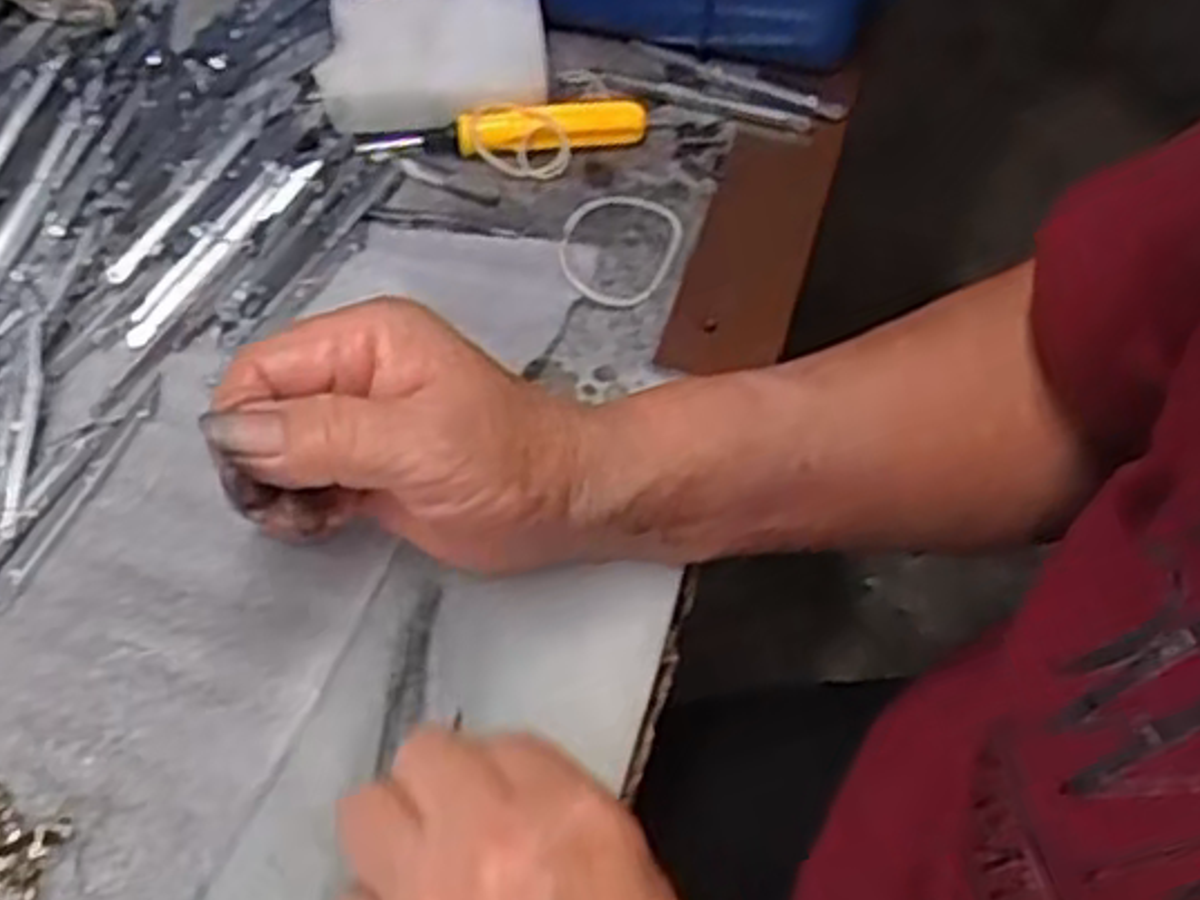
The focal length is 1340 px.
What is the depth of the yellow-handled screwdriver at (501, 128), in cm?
50.5
